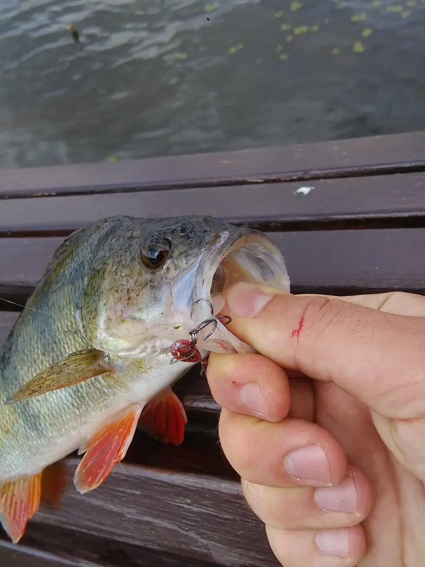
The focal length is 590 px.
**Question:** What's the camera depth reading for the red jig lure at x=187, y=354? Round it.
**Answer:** Approx. 0.18 meters

